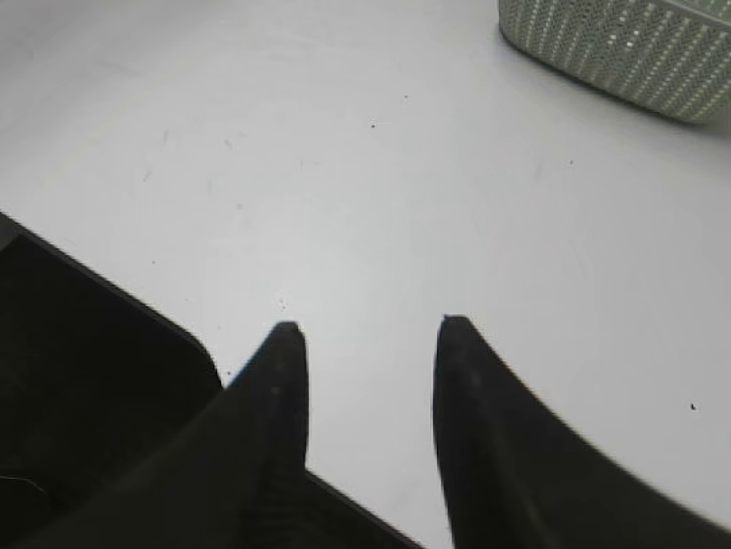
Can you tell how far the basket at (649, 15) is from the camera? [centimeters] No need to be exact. approx. 38 cm
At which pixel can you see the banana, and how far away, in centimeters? I don't see any banana in this image.
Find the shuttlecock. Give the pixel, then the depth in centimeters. I can't spot any shuttlecock.
